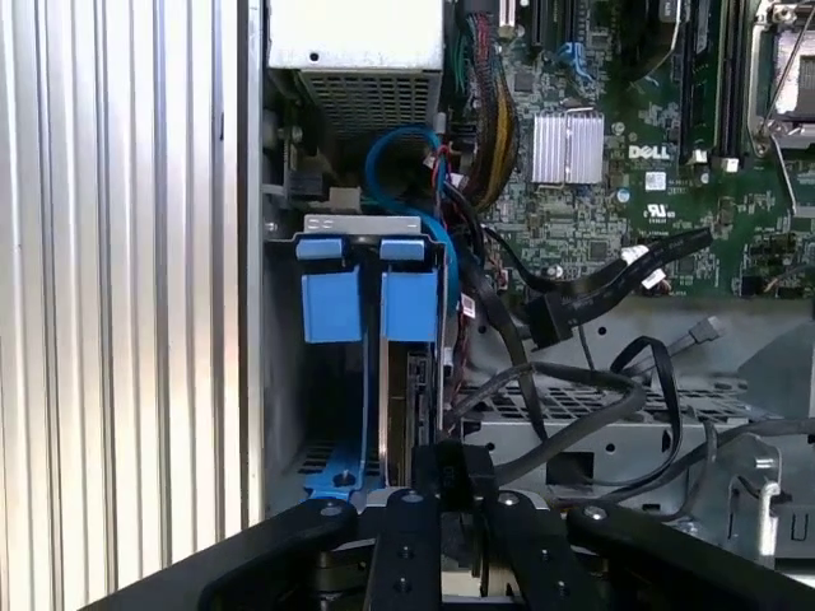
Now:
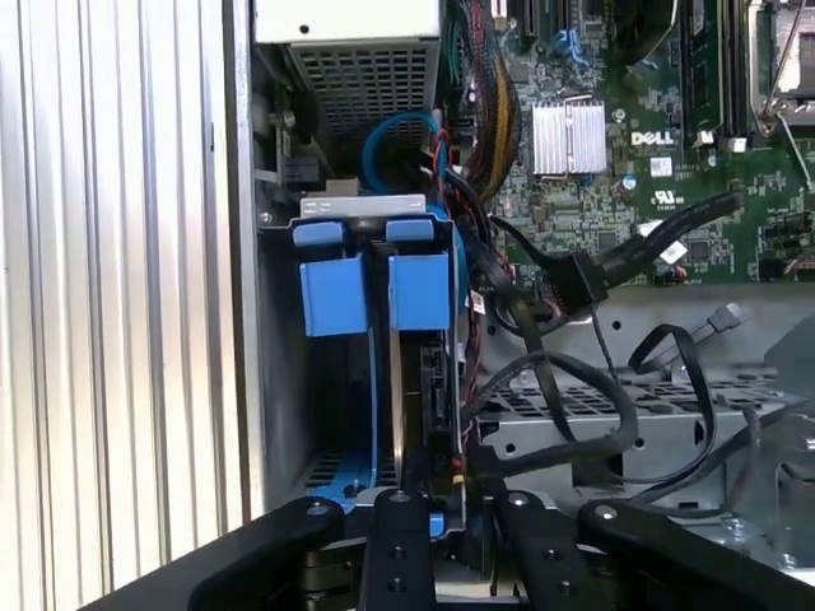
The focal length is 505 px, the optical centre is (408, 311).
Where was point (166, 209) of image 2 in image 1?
[175, 196]
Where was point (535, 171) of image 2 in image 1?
[533, 179]
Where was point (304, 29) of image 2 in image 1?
[314, 57]
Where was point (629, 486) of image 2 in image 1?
[597, 488]
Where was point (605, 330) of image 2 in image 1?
[590, 336]
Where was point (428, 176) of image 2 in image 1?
[428, 183]
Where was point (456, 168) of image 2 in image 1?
[455, 179]
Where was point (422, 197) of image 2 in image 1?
[417, 218]
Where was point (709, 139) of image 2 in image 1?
[703, 158]
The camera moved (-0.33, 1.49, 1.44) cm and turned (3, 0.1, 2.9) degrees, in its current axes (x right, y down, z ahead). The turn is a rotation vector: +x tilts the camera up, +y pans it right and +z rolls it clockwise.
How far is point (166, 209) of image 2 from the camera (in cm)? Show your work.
In image 1: (175, 196)
Lens distortion: small
Corrected for the turn = (175, 196) rotated by (-3, -0.1, -2.9) degrees = (171, 235)
Disparity in y = 235 − 209 = 26 px
Pixels from centre = 235 − 311 = -76 px
Depth = (focal length × move down − pixels from centre × move ahead) / disparity = (505 × 1.49 − (-76) × 1.44) / 26 = (752.45 − (-109.44)) / 26 = 861.89 / 26 = 33.1 cm
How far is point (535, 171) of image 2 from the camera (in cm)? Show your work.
In image 1: (533, 179)
Lens distortion: small
Corrected for the turn = (533, 179) rotated by (-3, -0.1, -2.9) degrees = (524, 201)
Disparity in y = 201 − 171 = 30 px
Pixels from centre = 201 − 311 = -110 px
Depth = (focal length × move down − pixels from centre × move ahead) / disparity = (505 × 1.49 − (-110) × 1.44) / 30 = (752.45 − (-158.4)) / 30 = 910.85 / 30 = 30.4 cm
